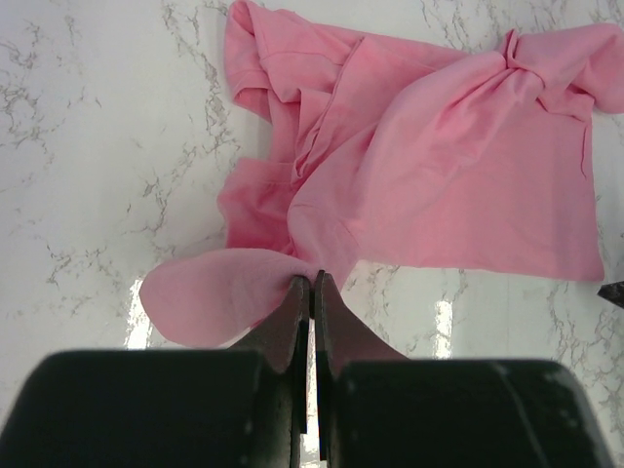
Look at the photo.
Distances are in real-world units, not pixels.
(1) How far is the spot at pixel (478, 228) located from the spot at pixel (399, 315)? Write numbers in words.
Solution: Thirteen centimetres
(2) How much distance lies between the spot at pixel (579, 139) and the spot at pixel (439, 338), point to point? Write numbers in words.
Solution: Thirty-one centimetres
(3) What distance is there between the spot at pixel (383, 303) and the spot at pixel (432, 338)? Write numbers in words.
Solution: Six centimetres
